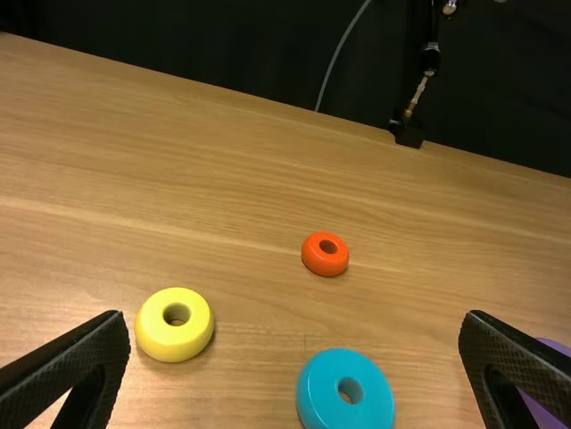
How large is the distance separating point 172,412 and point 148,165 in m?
0.248

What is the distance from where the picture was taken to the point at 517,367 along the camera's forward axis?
63mm

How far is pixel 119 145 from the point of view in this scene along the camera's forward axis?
1.242 ft

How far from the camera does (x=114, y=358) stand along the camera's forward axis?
75 millimetres

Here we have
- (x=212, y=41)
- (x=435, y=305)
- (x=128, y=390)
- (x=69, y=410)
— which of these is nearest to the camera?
(x=69, y=410)

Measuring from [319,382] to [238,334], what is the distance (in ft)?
0.214

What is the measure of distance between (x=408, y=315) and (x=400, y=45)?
505 mm

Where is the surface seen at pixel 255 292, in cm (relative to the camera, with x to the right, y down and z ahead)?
(-2.6, 6.3, 27.5)

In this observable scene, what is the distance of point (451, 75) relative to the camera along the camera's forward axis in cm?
66.7

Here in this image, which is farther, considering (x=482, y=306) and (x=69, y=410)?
(x=482, y=306)

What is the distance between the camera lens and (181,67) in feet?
2.086

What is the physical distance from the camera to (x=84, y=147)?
359 millimetres

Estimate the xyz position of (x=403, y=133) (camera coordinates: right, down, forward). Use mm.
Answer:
(193, -132, 583)

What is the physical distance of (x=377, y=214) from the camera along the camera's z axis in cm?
40.7

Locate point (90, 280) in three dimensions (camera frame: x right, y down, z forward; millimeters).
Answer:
(-140, 48, 245)

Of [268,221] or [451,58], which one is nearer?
[268,221]

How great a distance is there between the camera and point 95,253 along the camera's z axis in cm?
26.3

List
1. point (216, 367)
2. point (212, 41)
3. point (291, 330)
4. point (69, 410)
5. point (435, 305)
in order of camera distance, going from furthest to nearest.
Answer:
point (212, 41)
point (435, 305)
point (291, 330)
point (216, 367)
point (69, 410)

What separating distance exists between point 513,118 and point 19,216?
829 mm

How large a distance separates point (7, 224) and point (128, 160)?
127 mm

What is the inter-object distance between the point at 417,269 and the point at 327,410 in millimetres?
193

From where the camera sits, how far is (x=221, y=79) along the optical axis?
0.649 meters

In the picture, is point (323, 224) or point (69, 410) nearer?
point (69, 410)
